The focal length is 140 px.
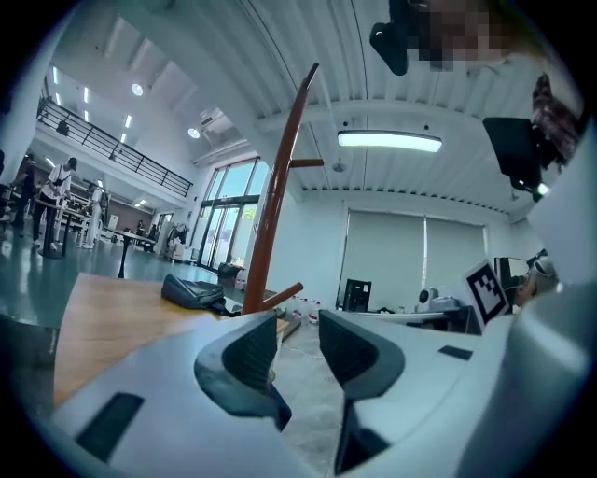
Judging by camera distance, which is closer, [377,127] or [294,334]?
[377,127]

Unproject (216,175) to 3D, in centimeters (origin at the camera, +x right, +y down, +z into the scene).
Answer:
(-363.5, -293.0, 537.3)

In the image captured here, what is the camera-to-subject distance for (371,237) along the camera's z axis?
292.0 cm

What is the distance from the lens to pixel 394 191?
2652 mm

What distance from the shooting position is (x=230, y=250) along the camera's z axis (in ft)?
13.913

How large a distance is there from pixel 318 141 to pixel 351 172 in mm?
902

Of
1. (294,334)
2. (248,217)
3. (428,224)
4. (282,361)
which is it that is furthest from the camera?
(248,217)

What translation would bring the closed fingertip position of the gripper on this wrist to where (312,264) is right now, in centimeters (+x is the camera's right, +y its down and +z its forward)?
(29.1, 46.1, 295.5)

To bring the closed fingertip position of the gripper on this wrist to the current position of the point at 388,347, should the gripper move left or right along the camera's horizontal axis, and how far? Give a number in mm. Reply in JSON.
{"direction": "right", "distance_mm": 32}

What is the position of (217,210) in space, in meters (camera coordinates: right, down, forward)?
(-3.087, -1.171, 4.851)

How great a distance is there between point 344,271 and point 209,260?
444.9cm

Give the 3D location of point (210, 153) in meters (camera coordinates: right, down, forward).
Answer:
(-3.757, -3.715, 4.813)

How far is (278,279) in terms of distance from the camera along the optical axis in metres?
3.227

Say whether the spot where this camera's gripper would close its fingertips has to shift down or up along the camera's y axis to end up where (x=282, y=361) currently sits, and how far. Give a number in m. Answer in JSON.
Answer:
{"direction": "down", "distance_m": 1.322}

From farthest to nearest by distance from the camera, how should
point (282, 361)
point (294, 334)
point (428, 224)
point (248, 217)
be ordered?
point (248, 217) > point (428, 224) > point (294, 334) > point (282, 361)

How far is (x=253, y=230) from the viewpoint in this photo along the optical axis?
3680mm

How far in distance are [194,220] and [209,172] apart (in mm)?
2317

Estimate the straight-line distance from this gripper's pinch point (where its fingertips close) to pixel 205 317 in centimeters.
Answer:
79.1

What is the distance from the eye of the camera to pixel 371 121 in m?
1.326

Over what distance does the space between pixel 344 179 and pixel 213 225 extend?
4692 mm

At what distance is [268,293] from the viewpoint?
10.152ft

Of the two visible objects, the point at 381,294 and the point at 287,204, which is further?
the point at 287,204

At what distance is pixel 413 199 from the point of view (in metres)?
2.542

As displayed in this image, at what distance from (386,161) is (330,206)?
1545 millimetres

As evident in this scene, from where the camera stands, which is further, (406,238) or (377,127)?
(406,238)

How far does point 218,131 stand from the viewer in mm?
4195

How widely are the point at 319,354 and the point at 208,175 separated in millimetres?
7193
